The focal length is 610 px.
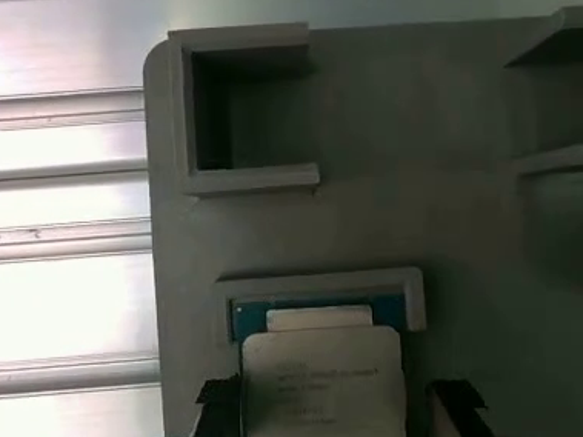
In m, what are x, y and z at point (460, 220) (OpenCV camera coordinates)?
(0.050, 0.001, 0.179)

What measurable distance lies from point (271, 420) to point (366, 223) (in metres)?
0.060

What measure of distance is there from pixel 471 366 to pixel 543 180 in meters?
0.059

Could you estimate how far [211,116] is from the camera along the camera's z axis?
16.0 cm

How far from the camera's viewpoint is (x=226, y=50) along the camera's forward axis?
14.1 cm

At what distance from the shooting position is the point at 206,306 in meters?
0.178

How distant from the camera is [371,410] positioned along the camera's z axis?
16.7 centimetres

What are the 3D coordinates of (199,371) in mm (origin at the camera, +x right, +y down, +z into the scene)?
(-26, 44, 179)

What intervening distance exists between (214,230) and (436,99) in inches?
2.99

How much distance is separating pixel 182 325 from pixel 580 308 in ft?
0.385

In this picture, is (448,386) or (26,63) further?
(26,63)

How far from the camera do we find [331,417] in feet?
0.546

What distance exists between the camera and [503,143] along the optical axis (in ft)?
0.586

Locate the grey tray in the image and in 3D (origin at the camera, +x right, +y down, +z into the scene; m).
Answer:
(500,254), at (0.062, 0.011, 0.180)

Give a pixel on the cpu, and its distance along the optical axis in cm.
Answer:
(319,399), 16.6 cm

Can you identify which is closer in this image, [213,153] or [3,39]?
[213,153]

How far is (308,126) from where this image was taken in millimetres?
178

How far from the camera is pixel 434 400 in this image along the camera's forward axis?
0.459 ft
